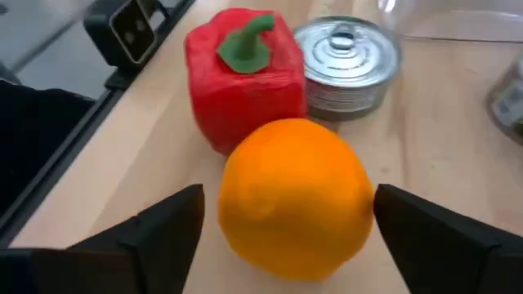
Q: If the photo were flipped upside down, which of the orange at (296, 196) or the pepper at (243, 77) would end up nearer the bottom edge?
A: The pepper
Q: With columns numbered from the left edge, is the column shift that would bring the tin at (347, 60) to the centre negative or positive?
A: Negative
